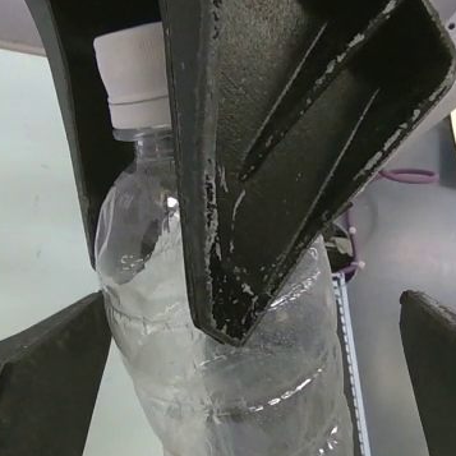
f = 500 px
**Hit the cap at pixel (x=132, y=67) from its left side, as seen in the image: would it move toward the picture's middle?**
yes

**To look directly at the cap at pixel (x=132, y=67), should a person facing the camera head-on turn left or right?**
right

**Which is nearer to bumping into the top border of the picture: the cap at pixel (x=132, y=67) or the bottle at pixel (x=250, y=422)?**
the cap

**If a waterline drawn on the image rose steadily from its bottom edge, which of the bottle at pixel (x=250, y=422) or the cap at pixel (x=132, y=67) would it reach first?**
the bottle

